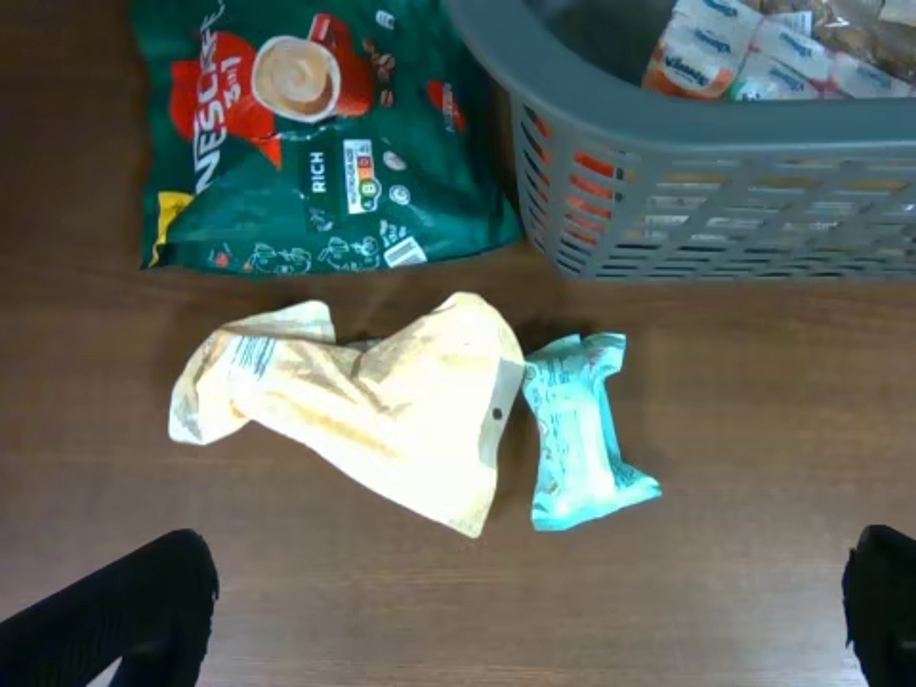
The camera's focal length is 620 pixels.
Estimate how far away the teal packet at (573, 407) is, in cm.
38.9
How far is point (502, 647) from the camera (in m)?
0.390
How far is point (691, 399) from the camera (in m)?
0.435
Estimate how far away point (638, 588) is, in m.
0.405
